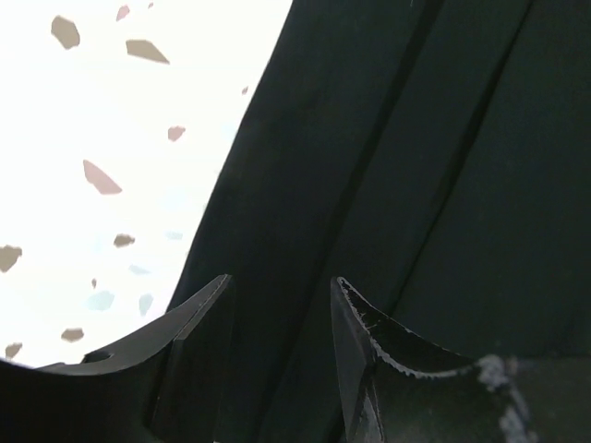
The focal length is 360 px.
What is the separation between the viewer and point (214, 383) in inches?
4.30

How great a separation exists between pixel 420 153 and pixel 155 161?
0.469 ft

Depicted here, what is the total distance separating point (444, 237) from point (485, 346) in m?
0.069

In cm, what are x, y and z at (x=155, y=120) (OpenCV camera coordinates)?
(-8.0, -5.7, 19.5)

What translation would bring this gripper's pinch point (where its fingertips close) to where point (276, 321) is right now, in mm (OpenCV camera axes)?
(-6, 30, 52)

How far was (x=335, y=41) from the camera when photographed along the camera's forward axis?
0.183 metres

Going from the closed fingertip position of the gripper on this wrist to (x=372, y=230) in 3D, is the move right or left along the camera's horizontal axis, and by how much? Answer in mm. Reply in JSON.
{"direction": "right", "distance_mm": 46}

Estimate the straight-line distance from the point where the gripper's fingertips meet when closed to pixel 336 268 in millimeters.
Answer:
55

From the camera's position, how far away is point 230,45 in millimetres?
190

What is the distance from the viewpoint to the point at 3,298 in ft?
0.684

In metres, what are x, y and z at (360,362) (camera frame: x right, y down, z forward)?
(0.013, 0.030, 0.078)

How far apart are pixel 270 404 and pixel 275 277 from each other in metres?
0.076

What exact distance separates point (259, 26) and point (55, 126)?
0.125 metres

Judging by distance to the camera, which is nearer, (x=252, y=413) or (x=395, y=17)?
(x=395, y=17)

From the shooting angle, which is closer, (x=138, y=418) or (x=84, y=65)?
(x=138, y=418)

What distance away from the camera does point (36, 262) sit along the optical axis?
0.675ft

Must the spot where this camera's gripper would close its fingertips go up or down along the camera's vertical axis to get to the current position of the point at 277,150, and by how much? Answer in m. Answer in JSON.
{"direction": "up", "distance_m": 0.063}

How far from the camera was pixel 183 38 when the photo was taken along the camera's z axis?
190mm

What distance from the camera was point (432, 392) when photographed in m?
0.045

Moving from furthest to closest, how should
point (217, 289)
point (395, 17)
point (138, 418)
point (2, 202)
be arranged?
point (2, 202) → point (395, 17) → point (217, 289) → point (138, 418)

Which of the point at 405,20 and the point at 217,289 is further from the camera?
the point at 405,20

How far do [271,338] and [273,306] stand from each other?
0.060 feet

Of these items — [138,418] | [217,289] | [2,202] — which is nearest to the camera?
[138,418]

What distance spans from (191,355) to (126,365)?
0.077 feet

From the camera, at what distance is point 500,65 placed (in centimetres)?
18.3

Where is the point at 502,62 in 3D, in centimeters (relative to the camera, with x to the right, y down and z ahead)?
(10.3, -8.3, 18.3)

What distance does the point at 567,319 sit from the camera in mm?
199
